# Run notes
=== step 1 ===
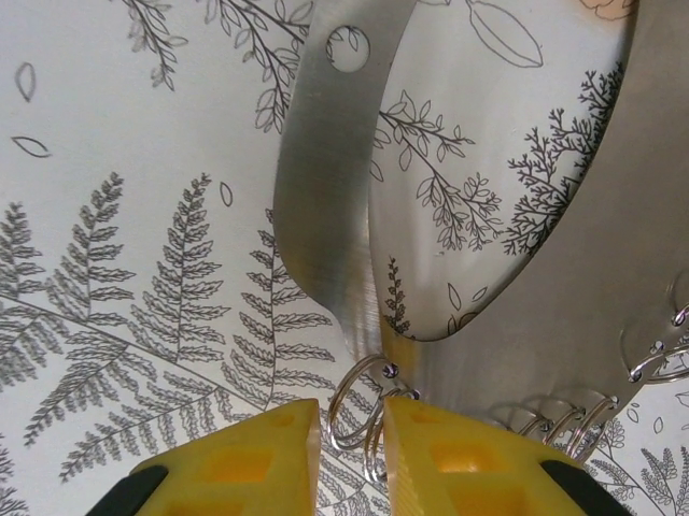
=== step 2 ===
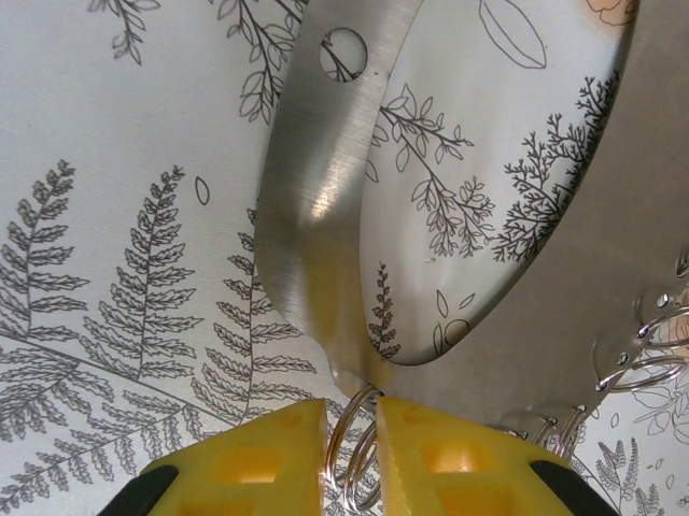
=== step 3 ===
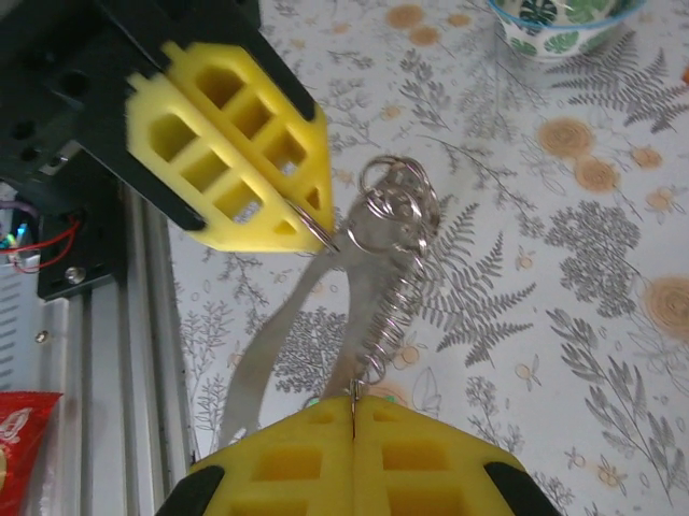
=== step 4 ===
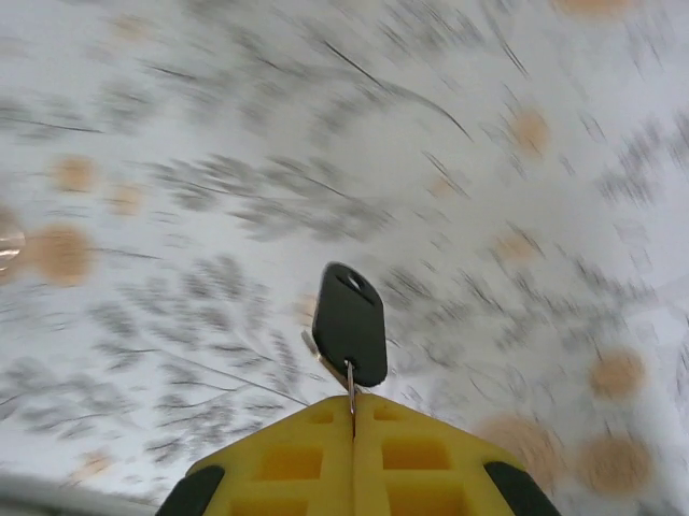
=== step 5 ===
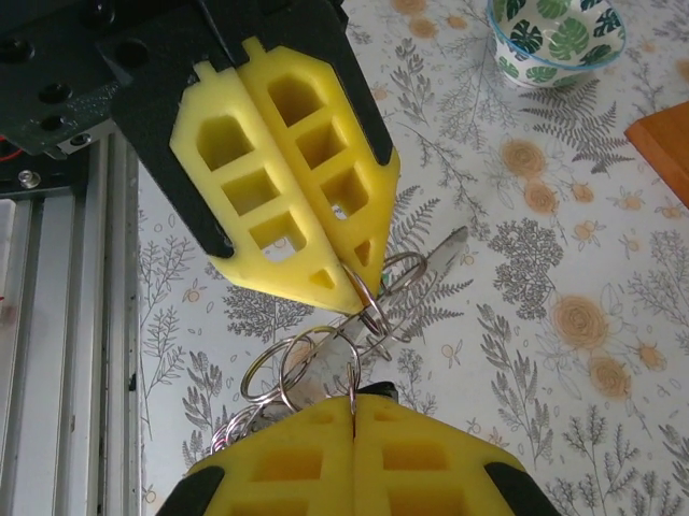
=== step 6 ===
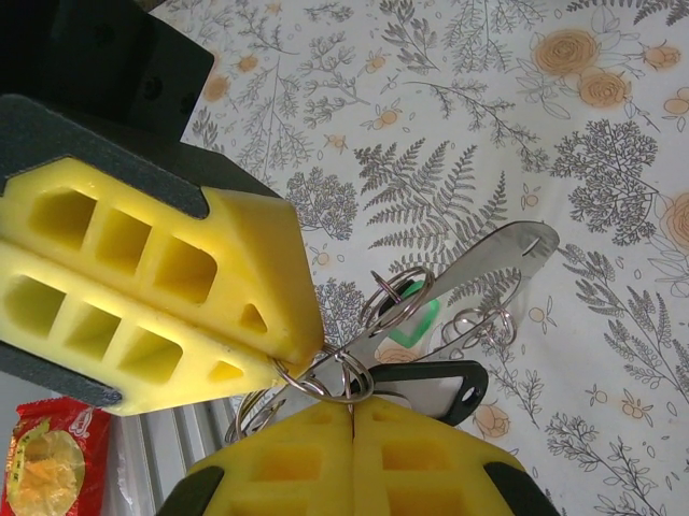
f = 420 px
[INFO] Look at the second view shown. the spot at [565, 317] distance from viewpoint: 0.113 metres
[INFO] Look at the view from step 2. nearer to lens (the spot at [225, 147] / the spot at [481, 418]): The spot at [225, 147]
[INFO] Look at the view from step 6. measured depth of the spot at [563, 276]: 0.244 metres
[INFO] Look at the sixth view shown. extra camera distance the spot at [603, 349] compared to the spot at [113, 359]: 0.144 metres
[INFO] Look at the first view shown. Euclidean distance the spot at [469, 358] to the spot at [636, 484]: 0.076 metres
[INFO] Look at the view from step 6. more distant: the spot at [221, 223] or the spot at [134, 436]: The spot at [134, 436]
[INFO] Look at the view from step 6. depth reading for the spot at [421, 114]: 0.315 metres
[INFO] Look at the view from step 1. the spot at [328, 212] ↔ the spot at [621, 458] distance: 0.117 metres
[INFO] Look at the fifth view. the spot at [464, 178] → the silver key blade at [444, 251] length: 0.072 metres
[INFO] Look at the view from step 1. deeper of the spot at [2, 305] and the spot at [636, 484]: The spot at [636, 484]
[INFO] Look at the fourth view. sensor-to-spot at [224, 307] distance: 0.188 metres
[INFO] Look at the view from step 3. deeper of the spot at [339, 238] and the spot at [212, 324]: The spot at [212, 324]
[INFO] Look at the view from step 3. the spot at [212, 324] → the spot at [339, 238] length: 0.198 metres
